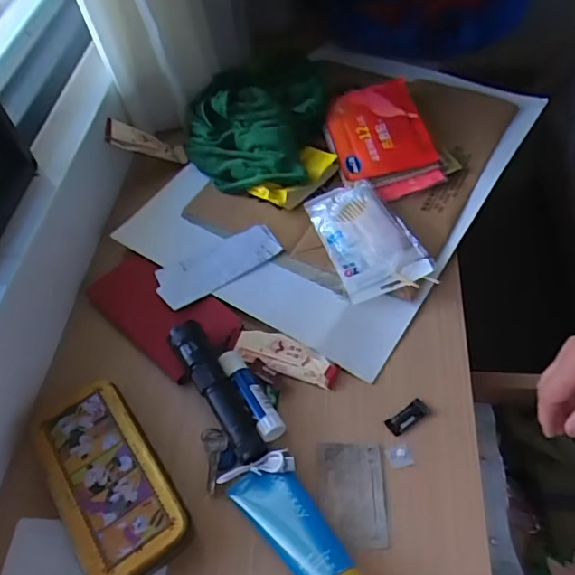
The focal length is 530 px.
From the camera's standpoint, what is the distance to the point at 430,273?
1.860ft

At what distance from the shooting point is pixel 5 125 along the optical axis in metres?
0.564

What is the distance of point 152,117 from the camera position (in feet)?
2.464

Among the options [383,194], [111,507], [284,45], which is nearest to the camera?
[111,507]

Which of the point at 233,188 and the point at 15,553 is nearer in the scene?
the point at 15,553

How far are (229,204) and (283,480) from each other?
35.5 cm

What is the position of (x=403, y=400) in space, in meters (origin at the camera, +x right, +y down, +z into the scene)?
(0.112, 0.109, 0.511)

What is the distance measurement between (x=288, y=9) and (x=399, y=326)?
612 millimetres

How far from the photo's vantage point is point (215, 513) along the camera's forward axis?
1.530 feet

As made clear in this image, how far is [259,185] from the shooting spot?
656 millimetres

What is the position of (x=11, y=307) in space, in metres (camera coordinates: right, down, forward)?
(-0.308, 0.023, 0.586)

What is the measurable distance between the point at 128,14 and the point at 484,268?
72.2 cm

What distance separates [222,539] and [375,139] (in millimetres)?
496

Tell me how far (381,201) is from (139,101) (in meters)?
0.365

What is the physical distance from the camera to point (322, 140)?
71.6 cm

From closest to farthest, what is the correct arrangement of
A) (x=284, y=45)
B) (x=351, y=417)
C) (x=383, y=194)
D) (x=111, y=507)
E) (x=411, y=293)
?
(x=111, y=507) → (x=351, y=417) → (x=411, y=293) → (x=383, y=194) → (x=284, y=45)

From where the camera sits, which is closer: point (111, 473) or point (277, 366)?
point (111, 473)

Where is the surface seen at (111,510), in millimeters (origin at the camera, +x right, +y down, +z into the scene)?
(-151, 192, 452)

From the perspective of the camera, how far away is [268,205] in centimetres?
65.4

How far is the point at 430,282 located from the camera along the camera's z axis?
0.568 metres

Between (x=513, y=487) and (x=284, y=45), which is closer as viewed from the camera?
(x=513, y=487)

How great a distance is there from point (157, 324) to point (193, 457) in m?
0.150

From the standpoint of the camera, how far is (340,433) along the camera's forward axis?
49.9 cm
